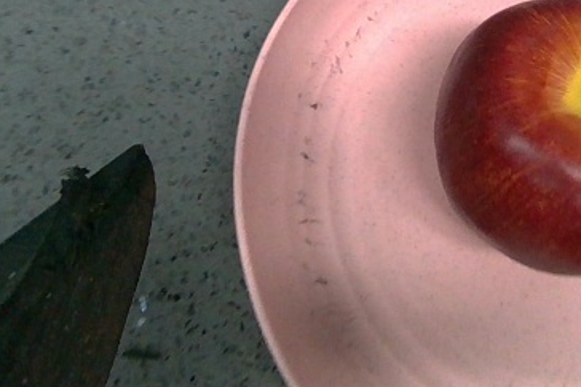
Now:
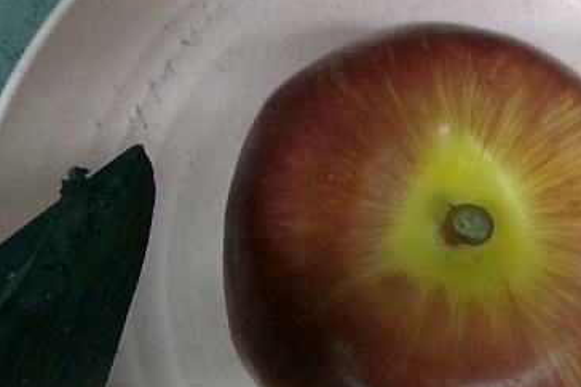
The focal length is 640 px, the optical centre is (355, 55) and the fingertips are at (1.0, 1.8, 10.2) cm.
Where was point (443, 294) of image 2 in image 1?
out of view
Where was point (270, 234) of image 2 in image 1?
[500, 85]
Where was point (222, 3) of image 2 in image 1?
out of view
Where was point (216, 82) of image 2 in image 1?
[388, 49]
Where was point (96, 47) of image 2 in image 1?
[320, 9]
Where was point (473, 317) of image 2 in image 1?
out of view
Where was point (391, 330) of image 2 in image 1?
[575, 136]
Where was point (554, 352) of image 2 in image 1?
out of view
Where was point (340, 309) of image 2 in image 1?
[545, 123]
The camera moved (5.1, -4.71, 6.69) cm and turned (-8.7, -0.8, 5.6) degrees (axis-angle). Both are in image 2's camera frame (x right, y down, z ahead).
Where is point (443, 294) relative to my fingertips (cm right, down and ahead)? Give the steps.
Match in image 1: out of view, so can't triangulate
Depth ≈ 9.0 cm
Right of the camera = (x - centre x) × depth / focal length = (443 - 355) × 9.0 / 640 = 1.2 cm
Down from the camera = (y - centre y) × depth / focal length = (294 - 55) × 9.0 / 640 = 3.4 cm
Offset = (right, down, depth) - fingertips = (1.2, 3.4, 9.0) - (1.0, 1.8, 10.2) = (0.2, 1.6, -1.2) cm
Between the fingers? yes
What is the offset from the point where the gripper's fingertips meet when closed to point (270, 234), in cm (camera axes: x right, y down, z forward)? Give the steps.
Match in image 1: (500, 85)
Lens distortion: small
Without the rotation = (500, 85) rotated by (8.7, 0.8, -5.6) degrees = (508, -27)
Shift in y = -27 - 234 = -261 px
Pixels from centre = -27 - 55 = -82 px
Depth = (focal length × move down - pixels from centre × move ahead) / shift = (640 × (-4.71) - (-82) × 6.69) / (-261) = (-3014.4 - (-548.58)) / (-261) = -2465.82 / (-261) = 9.4 cm
Right of the camera = (x - centre x) × depth / focal length = (270 - 355) × 9.4 / 640 = -1.2 cm
Down from the camera = (y - centre y) × depth / focal length = (234 - 55) × 9.4 / 640 = 2.6 cm
Offset = (right, down, depth) - fingertips = (-1.2, 2.6, 9.4) - (1.0, 1.8, 10.2) = (-2.2, 0.8, -0.8) cm
Between the fingers? maybe
